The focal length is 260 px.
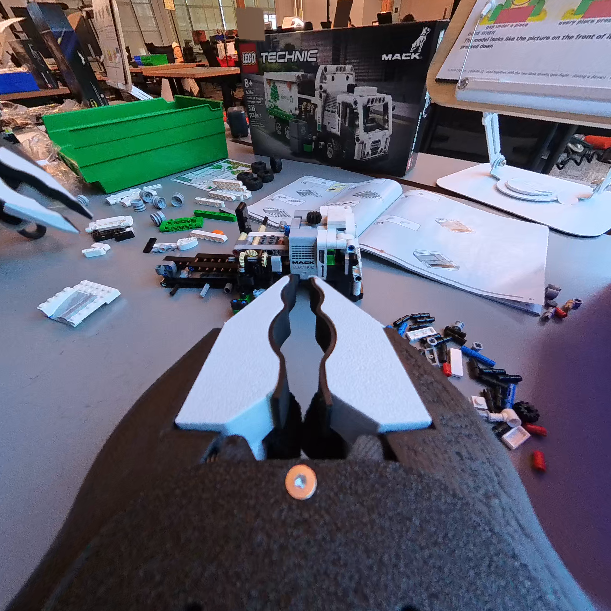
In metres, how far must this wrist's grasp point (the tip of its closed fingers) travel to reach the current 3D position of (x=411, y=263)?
0.172

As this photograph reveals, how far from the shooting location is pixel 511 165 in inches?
41.98

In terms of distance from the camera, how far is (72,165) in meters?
0.459

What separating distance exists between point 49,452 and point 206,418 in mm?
185

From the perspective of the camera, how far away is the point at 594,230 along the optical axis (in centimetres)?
30.8

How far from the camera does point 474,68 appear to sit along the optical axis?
315 millimetres

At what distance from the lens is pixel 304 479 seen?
0.052 metres

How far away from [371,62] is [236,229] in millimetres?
327

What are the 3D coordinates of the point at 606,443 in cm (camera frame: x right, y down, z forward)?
(18.1, 8.3, 15.4)

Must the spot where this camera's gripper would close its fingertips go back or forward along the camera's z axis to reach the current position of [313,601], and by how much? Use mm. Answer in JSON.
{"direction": "back", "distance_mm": 115}

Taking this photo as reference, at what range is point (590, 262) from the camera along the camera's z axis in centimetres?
27.3

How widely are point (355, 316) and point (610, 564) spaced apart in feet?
0.559

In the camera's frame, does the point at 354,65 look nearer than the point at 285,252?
No

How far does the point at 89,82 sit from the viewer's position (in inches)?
41.20

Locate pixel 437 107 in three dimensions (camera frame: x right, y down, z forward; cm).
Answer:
(58.0, -87.2, 112.7)

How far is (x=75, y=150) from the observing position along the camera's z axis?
404mm

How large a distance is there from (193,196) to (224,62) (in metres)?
6.004

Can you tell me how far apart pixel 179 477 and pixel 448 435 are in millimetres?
60

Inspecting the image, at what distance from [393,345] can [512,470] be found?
42 millimetres

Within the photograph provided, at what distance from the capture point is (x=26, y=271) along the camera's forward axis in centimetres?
30.9

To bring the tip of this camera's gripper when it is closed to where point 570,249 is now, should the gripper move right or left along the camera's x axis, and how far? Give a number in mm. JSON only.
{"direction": "right", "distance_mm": 301}

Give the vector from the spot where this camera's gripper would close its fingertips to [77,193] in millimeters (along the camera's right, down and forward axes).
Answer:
(-419, -190, 320)

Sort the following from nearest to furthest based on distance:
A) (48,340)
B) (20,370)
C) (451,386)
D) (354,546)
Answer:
(354,546)
(451,386)
(20,370)
(48,340)

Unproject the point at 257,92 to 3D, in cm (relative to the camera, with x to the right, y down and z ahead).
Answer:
(-9.4, -42.0, 50.6)

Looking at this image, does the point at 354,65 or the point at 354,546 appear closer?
the point at 354,546

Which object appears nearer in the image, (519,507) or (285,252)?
(519,507)

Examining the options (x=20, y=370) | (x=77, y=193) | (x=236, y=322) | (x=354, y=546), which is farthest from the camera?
(x=77, y=193)
